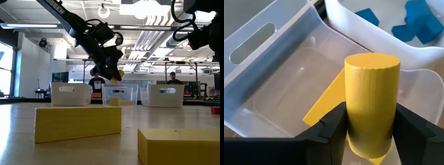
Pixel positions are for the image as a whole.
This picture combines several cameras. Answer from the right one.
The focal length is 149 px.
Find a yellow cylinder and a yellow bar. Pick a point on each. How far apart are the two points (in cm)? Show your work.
Yellow cylinder: at (371, 96), depth ≈ 7.6 cm
Yellow bar: at (323, 107), depth ≈ 17.9 cm
Gap in the image plane ≈ 5.2 cm
Depth gap = 17.9 - 7.6 = 10.3 cm
Straight-line distance = √(gap in the image plane² + depth gap²) = √(5.2² + 10.3²) = 11.5 cm
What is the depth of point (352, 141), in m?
0.096
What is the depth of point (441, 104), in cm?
22.1
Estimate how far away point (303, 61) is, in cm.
21.7
